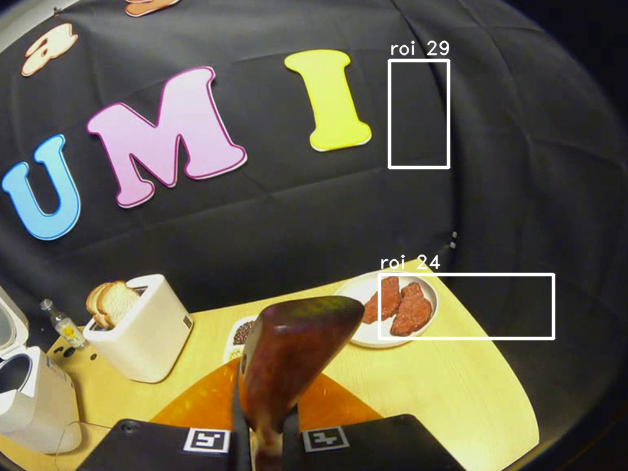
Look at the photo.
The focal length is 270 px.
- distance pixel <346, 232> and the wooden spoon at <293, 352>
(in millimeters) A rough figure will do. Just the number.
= 620
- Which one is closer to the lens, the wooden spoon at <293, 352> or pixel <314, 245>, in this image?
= wooden spoon at <293, 352>
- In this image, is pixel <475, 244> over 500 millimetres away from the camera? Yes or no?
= yes
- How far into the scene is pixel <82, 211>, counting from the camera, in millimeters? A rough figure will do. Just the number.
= 490
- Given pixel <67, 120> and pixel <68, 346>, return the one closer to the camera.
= pixel <67, 120>
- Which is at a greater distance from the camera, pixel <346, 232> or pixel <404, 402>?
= pixel <346, 232>
